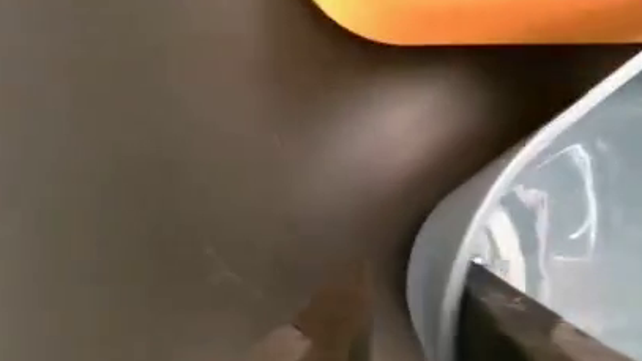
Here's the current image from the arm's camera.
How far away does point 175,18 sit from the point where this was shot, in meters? around 0.20 m
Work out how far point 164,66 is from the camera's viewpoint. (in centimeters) around 20 cm
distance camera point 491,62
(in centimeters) around 21 cm
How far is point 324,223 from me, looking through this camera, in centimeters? around 20 cm
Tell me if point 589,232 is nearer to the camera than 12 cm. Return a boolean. false
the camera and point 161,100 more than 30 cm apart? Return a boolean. false
